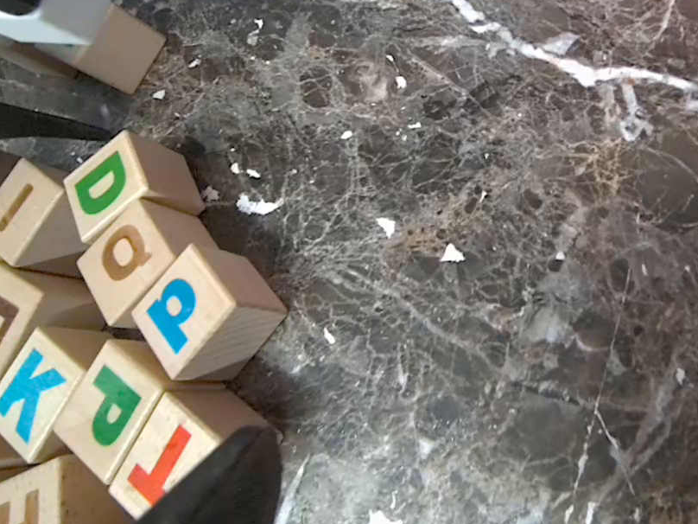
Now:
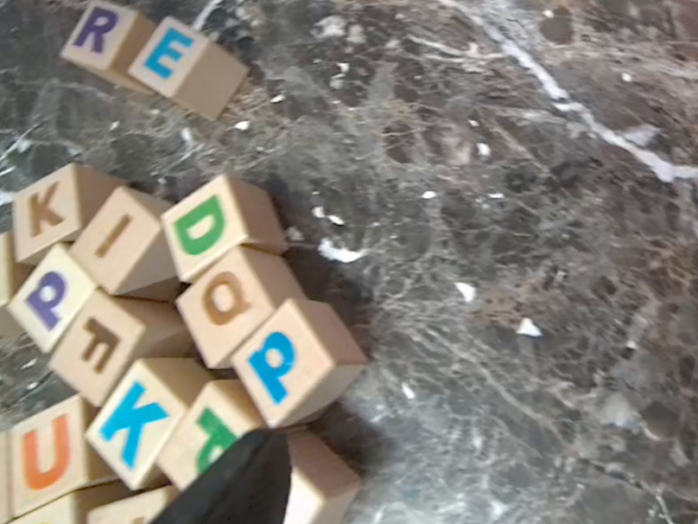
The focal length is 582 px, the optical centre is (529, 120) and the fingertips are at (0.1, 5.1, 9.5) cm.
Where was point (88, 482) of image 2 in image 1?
out of view
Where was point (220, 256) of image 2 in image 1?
[121, 211]
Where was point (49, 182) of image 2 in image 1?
out of view
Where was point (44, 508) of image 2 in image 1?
out of view
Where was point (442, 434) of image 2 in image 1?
[365, 376]
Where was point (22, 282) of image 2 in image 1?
out of view
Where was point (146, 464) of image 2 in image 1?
[42, 435]
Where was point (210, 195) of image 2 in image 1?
[112, 153]
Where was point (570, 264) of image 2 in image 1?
[493, 183]
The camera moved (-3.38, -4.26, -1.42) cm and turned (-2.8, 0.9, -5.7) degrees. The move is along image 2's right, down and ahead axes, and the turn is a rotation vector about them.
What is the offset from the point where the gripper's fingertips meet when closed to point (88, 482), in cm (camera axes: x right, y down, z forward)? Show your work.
Match in image 1: out of view, so can't triangulate
Depth ≈ 20.4 cm
Right of the camera ≈ -15.5 cm
Down from the camera ≈ 11.9 cm
Offset = (right, down, depth) − fingertips = (-15.5, 11.9, 20.4) − (0.1, 5.1, 9.5) = (-15.6, 6.8, 10.9) cm
Would closing now pinch that exact spot? no
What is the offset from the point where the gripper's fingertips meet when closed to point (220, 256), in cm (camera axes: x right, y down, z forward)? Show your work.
Match in image 1: (121, 211)
Lens distortion: small
Without the rotation = (121, 211) rotated by (2.8, -0.9, 5.7) degrees = (104, 141)
Shift in x = 104 − 220 = -116 px
Pixels from centre = 104 − 529 = -425 px
Depth = (focal length × move right − pixels from centre × move ahead) / shift = (582 × (-3.38) − (-425) × (-1.42)) / (-116) = (-1967.16 − 603.5) / (-116) = -2570.66 / (-116) = 22.2 cm
Right of the camera ≈ -11.8 cm
Down from the camera ≈ 4.8 cm
Offset = (right, down, depth) − fingertips = (-11.8, 4.8, 22.2) − (0.1, 5.1, 9.5) = (-11.9, -0.3, 12.7) cm
Would closing now pinch that exact spot? no
